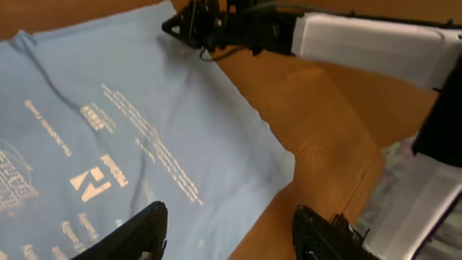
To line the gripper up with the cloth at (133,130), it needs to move 6.6in to the left.
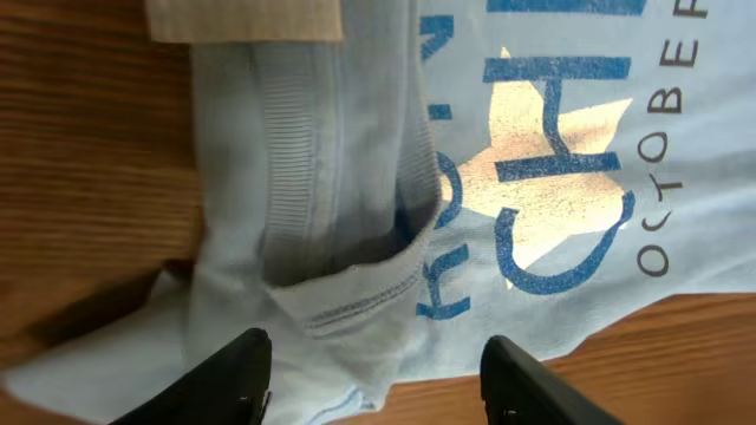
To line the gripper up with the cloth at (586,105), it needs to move 3.0in to the right.
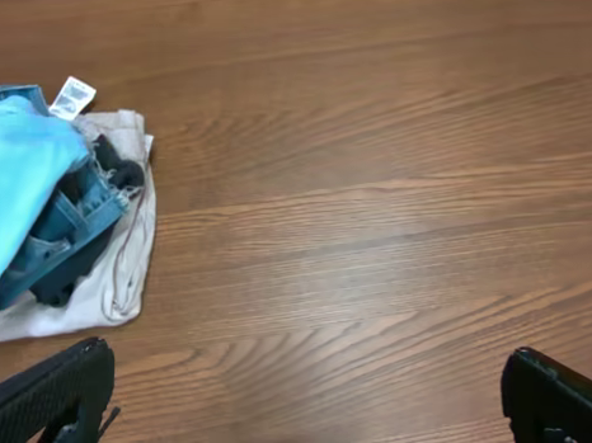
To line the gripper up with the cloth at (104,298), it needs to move 8.5in to the left.
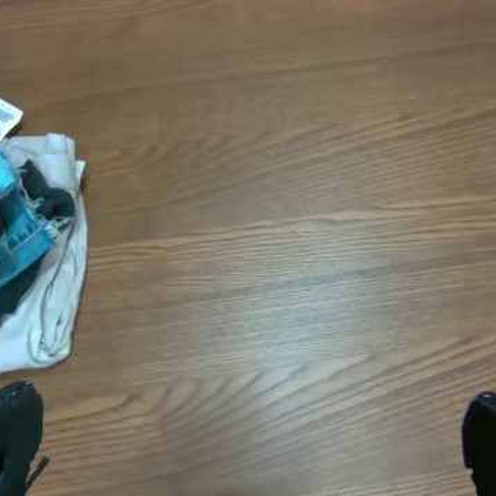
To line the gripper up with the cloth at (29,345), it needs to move 8.5in to the left.
